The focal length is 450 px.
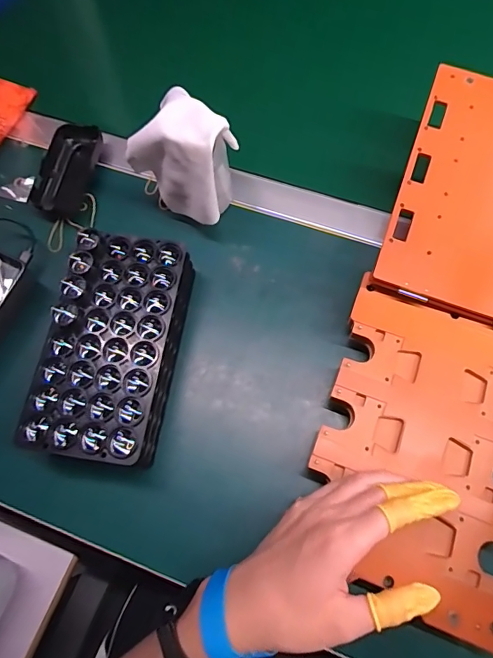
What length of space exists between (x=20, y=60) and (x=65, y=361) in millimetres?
549

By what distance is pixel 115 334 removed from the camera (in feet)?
1.24

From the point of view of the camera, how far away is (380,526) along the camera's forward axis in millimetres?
284

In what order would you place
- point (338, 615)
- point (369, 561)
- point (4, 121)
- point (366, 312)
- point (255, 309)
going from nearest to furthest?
point (338, 615), point (369, 561), point (366, 312), point (255, 309), point (4, 121)

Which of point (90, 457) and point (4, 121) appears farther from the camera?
point (4, 121)

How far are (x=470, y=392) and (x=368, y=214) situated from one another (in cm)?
20.6

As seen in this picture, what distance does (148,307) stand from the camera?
0.39 m

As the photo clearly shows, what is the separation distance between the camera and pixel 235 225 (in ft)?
1.55

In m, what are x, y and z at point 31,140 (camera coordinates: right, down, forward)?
(-0.259, -0.227, 0.538)

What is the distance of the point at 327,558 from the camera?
11.06 inches

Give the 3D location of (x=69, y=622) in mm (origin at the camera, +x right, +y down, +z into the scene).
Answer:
(-328, 543, 845)

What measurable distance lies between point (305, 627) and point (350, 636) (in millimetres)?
27

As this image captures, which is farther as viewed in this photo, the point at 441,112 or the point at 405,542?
the point at 441,112

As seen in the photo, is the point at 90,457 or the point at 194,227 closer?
the point at 90,457

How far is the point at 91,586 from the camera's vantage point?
2.852 feet

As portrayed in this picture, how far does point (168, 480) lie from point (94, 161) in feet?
1.10

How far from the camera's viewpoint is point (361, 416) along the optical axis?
1.201 ft

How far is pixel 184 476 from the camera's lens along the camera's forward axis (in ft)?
1.29

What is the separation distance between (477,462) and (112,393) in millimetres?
294

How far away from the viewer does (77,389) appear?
365 mm

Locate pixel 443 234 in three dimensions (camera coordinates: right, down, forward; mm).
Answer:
(173, -83, 387)

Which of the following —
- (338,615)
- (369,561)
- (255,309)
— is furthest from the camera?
(255,309)

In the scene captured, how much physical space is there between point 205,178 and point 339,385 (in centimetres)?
21.2
